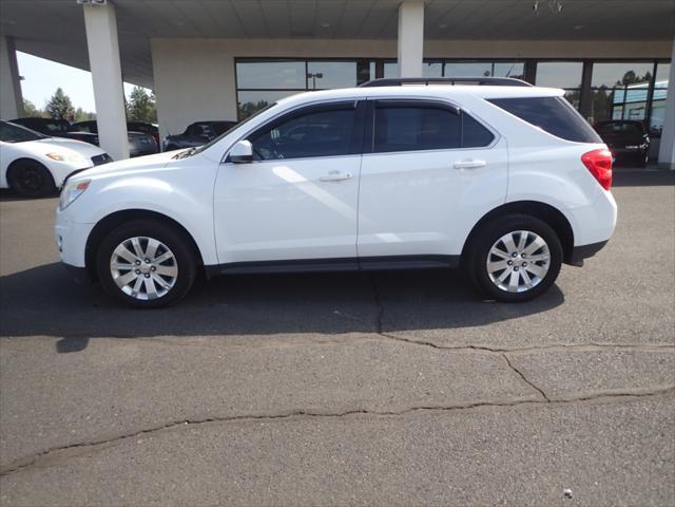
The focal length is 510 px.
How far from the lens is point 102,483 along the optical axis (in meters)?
2.43

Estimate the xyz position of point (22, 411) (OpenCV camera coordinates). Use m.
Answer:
(-1.88, 0.94, 3.03)

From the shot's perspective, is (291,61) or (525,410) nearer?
(525,410)

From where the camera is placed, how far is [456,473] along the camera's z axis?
2.45 m

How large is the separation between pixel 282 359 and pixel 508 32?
16.5 metres

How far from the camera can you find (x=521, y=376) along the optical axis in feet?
10.9

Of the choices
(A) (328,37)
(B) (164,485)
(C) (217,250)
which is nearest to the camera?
(B) (164,485)

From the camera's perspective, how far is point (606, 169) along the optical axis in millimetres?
4484

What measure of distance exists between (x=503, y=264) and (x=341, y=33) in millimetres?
14429

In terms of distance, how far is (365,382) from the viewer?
3287mm

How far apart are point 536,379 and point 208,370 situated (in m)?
2.18

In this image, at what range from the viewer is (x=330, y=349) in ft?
12.4

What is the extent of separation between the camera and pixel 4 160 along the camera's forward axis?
1034 centimetres

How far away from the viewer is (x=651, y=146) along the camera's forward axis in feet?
64.9

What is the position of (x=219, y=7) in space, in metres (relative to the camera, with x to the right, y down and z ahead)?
(-3.11, -6.48, 13.40)

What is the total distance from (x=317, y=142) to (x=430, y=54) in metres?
15.8

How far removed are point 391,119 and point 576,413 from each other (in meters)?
2.77

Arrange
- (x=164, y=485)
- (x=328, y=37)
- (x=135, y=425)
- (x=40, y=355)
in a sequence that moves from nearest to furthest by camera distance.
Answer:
(x=164, y=485) → (x=135, y=425) → (x=40, y=355) → (x=328, y=37)

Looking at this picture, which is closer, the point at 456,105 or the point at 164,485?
the point at 164,485

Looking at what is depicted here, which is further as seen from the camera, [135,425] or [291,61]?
[291,61]

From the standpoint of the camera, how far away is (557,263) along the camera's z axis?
455 cm

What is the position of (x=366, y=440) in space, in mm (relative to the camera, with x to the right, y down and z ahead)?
(155, 999, 2707)

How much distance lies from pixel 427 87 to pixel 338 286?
2086 mm
